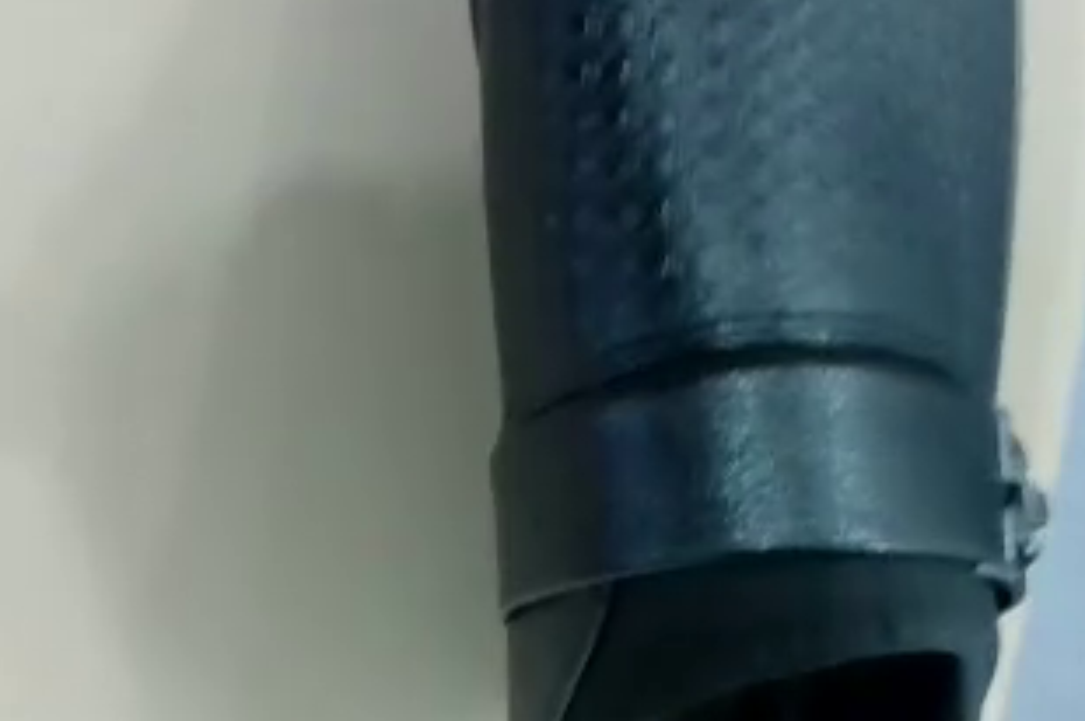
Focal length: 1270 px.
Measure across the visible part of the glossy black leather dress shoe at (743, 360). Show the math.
Real size ≈ 6.6 cm
Edges: (502, 360), (995, 360)
Size in the image = 995 − 502 = 493 px
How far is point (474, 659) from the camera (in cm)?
26.0
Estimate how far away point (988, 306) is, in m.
0.16
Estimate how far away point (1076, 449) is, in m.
1.34
